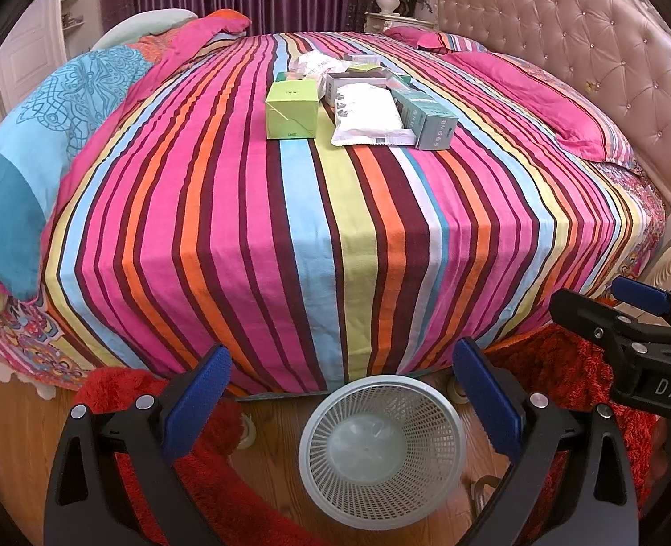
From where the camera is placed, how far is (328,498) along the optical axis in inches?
11.79

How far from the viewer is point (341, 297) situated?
253mm

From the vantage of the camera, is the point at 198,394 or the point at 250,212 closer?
the point at 198,394

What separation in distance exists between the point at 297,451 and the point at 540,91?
111.3 cm

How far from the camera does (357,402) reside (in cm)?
45.2

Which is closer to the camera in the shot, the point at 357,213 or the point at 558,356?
the point at 357,213

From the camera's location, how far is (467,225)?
0.231 meters

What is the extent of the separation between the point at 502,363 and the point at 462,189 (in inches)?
12.80

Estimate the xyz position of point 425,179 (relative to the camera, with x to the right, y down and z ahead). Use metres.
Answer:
(0.089, -0.091, 0.248)

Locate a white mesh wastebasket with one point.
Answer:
(381, 454)

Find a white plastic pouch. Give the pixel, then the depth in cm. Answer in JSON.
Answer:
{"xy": [368, 114], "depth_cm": 25.7}

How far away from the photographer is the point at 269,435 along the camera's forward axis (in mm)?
524

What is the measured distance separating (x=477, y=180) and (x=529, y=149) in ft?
0.699

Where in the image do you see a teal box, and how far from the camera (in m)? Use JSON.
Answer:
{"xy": [426, 114], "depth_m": 0.240}

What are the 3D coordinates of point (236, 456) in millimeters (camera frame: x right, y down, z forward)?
(-224, 412, 487)

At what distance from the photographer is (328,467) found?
0.457 m

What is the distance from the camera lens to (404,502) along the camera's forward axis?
31.9 centimetres

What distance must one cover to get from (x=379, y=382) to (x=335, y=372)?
74 millimetres

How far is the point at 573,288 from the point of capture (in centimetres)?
35.1

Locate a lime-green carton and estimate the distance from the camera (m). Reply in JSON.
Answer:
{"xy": [292, 110], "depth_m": 0.247}

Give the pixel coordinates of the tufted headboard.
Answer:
(599, 48)

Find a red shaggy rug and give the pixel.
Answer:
(235, 494)

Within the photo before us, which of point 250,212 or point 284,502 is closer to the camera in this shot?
point 250,212
